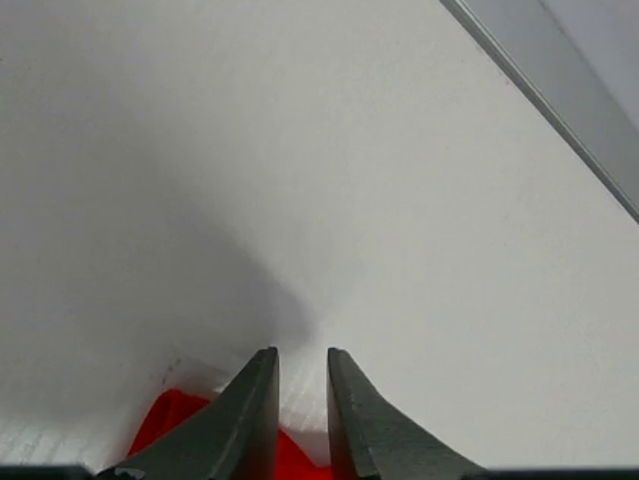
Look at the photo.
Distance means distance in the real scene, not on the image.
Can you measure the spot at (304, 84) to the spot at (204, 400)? 8.1 cm
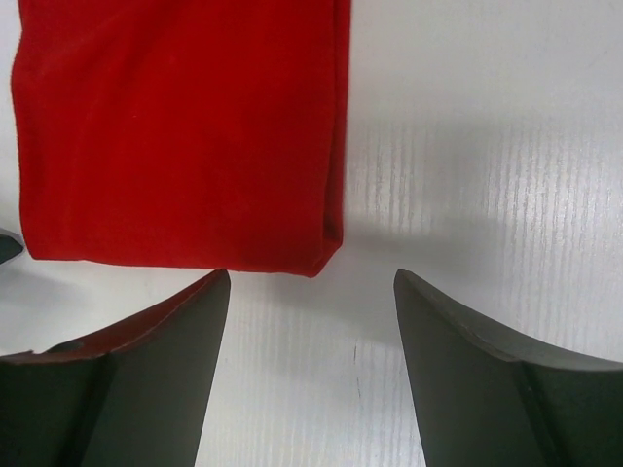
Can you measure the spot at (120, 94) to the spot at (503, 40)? 18.9 cm
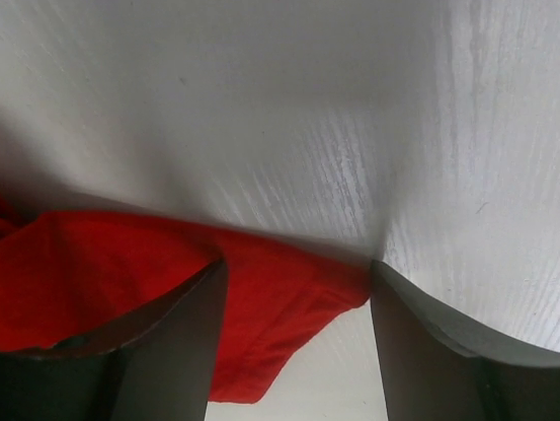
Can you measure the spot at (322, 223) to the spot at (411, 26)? 6.6 cm
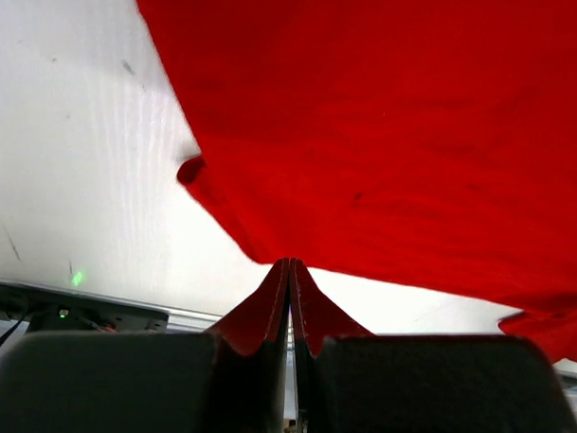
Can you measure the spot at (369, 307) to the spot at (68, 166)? 28.4 cm
